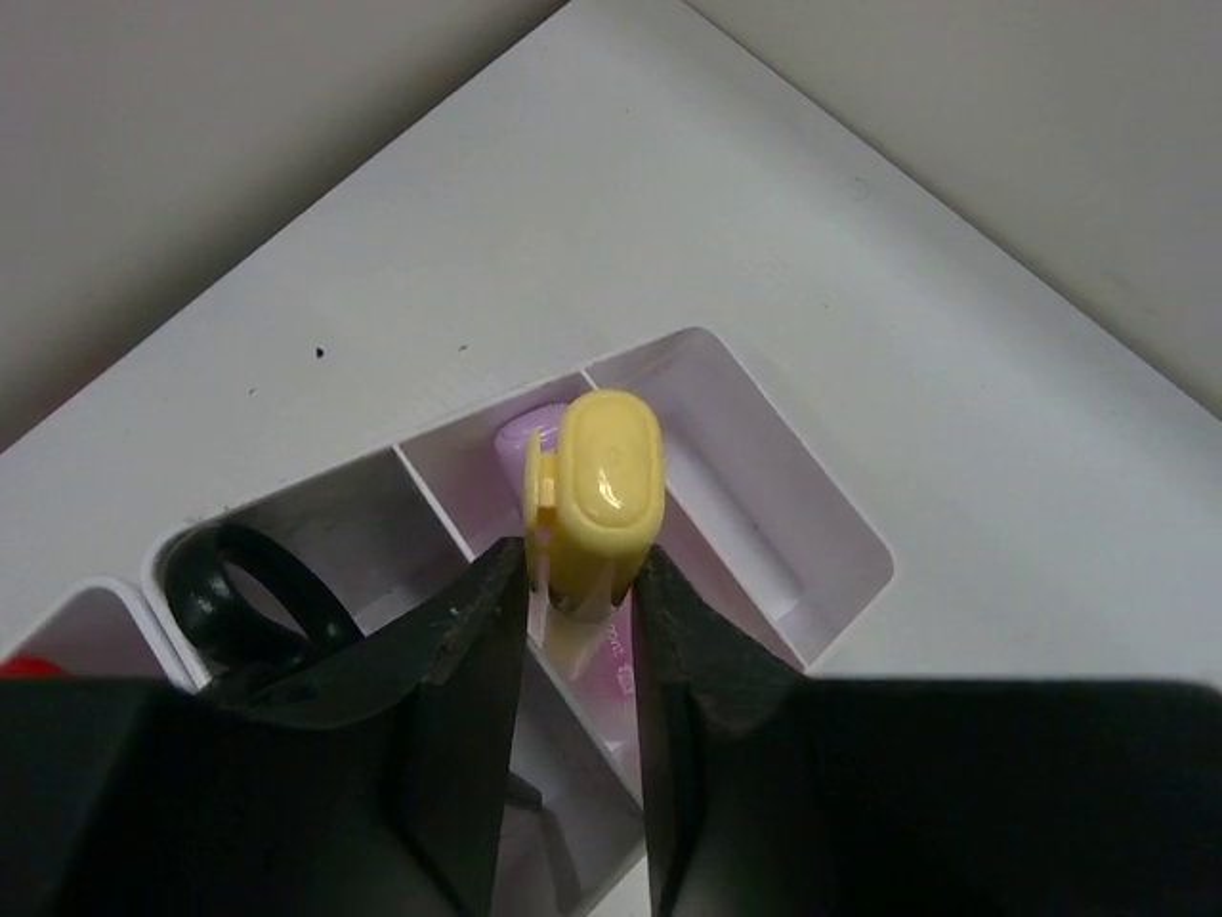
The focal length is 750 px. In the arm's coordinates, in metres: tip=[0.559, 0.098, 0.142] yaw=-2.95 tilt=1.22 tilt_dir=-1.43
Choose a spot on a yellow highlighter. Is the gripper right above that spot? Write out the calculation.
Yellow highlighter: pixel (596, 491)
Going straight down, the gripper lands at: (575, 555)
Offset right in the image ≈ -0.003 m
Offset up in the image ≈ -0.003 m
Image right, in the arm's axes = (cos(yaw), sin(yaw)) = (cos(-2.95), sin(-2.95)) = (-0.982, -0.190)
Image up, in the arm's axes = (-sin(yaw), cos(yaw)) = (0.190, -0.982)
Move = offset right * image right + offset up * image up = -0.003 * (-0.982, -0.190) + (-0.003) * (0.190, -0.982) = (0.002, 0.004) m
Target = tip + move = (0.559, 0.098) + (0.002, 0.004) = (0.561, 0.102) m
Length of the move = sqrt(0.002^2 + 0.004^2) = 0.004 m
Lined up (within 0.02 m)? 0.004 < 0.02, so yes
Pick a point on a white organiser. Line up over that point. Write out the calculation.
White organiser: pixel (760, 530)
Going straight down, the gripper lands at: (575, 555)
Offset right in the image ≈ 0.079 m
Offset up in the image ≈ 0.037 m
Image right, in the arm's axes = (cos(yaw), sin(yaw)) = (cos(-2.95), sin(-2.95)) = (-0.982, -0.190)
Image up, in the arm's axes = (-sin(yaw), cos(yaw)) = (0.190, -0.982)
Move = offset right * image right + offset up * image up = 0.079 * (-0.982, -0.190) + 0.037 * (0.190, -0.982) = (-0.071, -0.051) m
Target = tip + move = (0.559, 0.098) + (-0.071, -0.051) = (0.488, 0.047) m
Length of the move = sqrt((-0.071)^2 + (-0.051)^2) = 0.087 m
Lined up before the move (within 0.02 m)? 0.087 >= 0.02, so no
